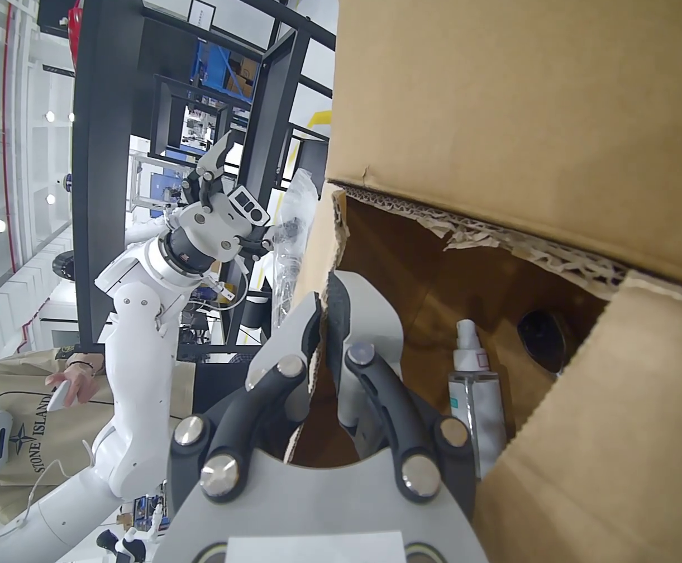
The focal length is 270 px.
Find the depth of the spot at pixel (253,397). In m, please.
Answer: 0.071 m
quick q: the spot at pixel (506,25) under 0.2 m from the cam?
Answer: yes
Order the spot at pixel (296,62) and the spot at pixel (373,0) by distance to the camera: which is closest?
Answer: the spot at pixel (373,0)
What distance separates the spot at pixel (456,104) from the camera? In m, please.
Answer: 0.093 m
